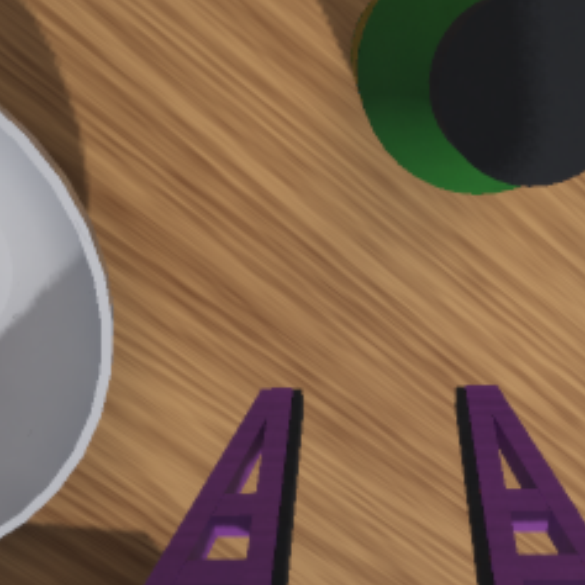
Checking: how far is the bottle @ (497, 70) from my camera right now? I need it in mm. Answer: about 108 millimetres
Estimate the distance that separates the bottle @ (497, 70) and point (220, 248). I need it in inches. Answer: about 6.8 inches
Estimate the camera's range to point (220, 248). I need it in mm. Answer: about 270 millimetres
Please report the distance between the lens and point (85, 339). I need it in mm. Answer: about 255 millimetres
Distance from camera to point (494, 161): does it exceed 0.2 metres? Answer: no
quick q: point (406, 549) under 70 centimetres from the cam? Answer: yes
